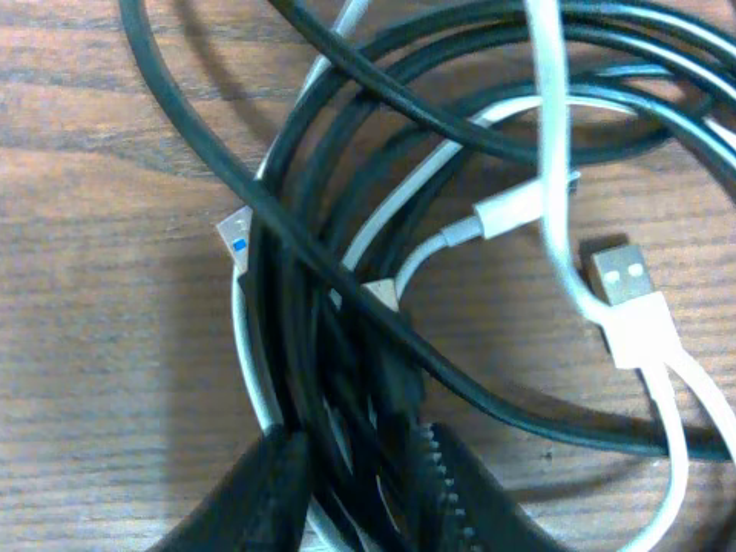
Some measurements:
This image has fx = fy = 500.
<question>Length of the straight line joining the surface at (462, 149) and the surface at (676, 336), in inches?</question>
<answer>2.6 inches</answer>
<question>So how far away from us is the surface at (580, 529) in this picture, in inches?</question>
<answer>4.4 inches.</answer>
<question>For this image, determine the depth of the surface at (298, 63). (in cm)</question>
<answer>I'd say 11.5 centimetres.</answer>
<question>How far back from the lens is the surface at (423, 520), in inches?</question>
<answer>I'd say 3.4 inches.</answer>
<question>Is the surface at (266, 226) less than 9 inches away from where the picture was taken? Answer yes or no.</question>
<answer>yes</answer>
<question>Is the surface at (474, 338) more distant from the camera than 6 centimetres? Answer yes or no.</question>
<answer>yes</answer>
